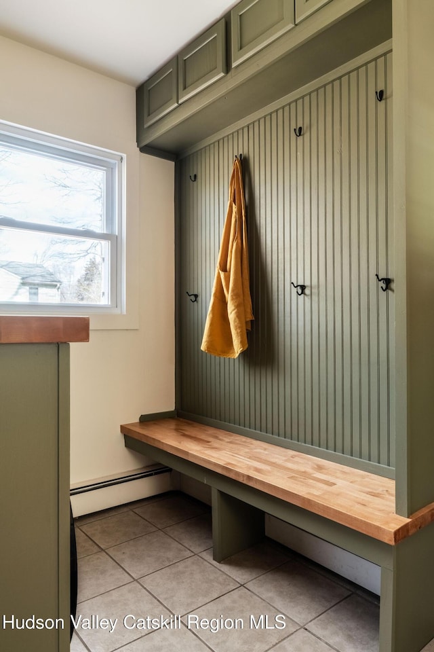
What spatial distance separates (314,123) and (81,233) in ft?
4.63

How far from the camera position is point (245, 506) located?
7.01 ft

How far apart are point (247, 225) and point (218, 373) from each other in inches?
34.0

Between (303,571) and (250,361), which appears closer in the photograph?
(303,571)

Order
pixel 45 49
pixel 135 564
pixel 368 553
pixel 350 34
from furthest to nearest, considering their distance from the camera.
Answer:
pixel 45 49
pixel 135 564
pixel 350 34
pixel 368 553

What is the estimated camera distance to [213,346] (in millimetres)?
2381

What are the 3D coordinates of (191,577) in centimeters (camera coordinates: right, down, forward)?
(-11, 108, 192)

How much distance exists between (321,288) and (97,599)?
62.5 inches

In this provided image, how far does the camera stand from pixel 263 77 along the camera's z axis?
199 centimetres

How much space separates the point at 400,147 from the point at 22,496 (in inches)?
55.2

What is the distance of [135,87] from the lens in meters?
2.77

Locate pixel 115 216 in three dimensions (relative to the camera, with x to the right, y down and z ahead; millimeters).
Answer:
(-621, -667, 2738)

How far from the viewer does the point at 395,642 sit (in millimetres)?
1356

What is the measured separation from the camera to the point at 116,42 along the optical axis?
2.32 metres

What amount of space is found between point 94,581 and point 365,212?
1.91m

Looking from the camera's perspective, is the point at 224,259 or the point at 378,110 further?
the point at 224,259

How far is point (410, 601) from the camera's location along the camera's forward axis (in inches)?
55.9

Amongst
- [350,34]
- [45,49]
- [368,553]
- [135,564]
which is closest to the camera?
[368,553]

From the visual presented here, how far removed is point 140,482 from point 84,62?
248 cm

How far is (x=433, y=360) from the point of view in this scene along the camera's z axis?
4.99 feet

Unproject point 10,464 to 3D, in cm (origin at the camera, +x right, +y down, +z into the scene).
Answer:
(-39, 26, 85)

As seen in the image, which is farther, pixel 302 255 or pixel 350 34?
pixel 302 255

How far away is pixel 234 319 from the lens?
89.3 inches
